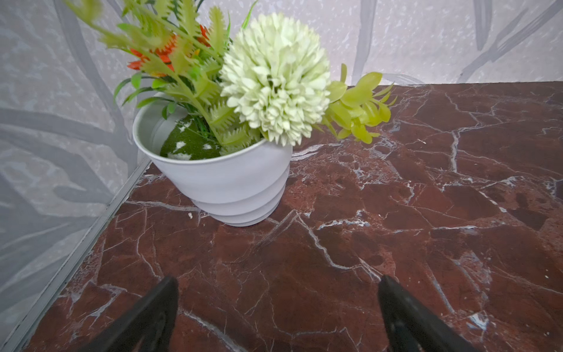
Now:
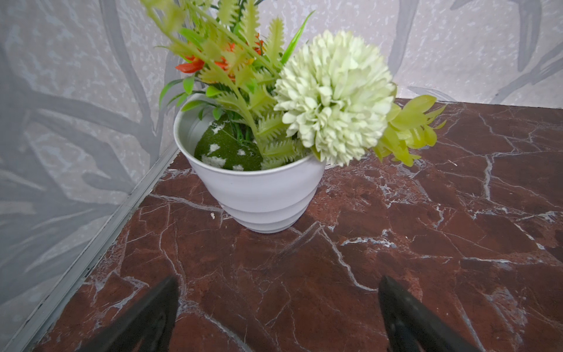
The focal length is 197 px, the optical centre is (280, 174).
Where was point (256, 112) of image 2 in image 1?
[204, 100]
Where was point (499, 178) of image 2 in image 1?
[464, 151]
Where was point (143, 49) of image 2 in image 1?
[110, 57]
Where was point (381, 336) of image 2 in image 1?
[357, 311]
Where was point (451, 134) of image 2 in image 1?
[419, 115]
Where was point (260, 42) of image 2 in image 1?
[202, 32]
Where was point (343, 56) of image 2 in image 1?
[274, 35]
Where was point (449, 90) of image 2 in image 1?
[417, 74]
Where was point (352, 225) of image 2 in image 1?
[327, 209]
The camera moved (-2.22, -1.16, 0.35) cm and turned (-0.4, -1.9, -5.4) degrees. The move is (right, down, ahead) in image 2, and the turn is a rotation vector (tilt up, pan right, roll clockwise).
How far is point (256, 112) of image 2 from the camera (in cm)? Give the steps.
Same point in image 1: (204, 100)
Lens distortion: small
With the camera's turn undone = (204, 100) rotated by (0.4, 1.9, 5.4) degrees = (218, 93)
Parallax in x = 218 - 256 = -38 px
Pixels from centre = 218 - 280 = -62 px
Depth = (focal length * move right - pixels from centre * move ahead) / parallax = (197 * (-2.22) - (-62) * 0.35) / (-38) = (-437.34 - (-21.7)) / (-38) = -415.64 / (-38) = 10.9 cm
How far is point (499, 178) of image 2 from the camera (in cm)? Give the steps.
Same point in image 1: (464, 151)
Lens distortion: small
With the camera's turn undone = (464, 151) rotated by (0.4, 1.9, 5.4) degrees = (478, 167)
Parallax in x = 478 - 499 = -21 px
Pixels from centre = 478 - 280 = 198 px
Depth = (focal length * move right - pixels from centre * move ahead) / parallax = (197 * (-2.22) - 198 * 0.35) / (-21) = (-437.34 - 69.3) / (-21) = -506.64 / (-21) = 24.1 cm
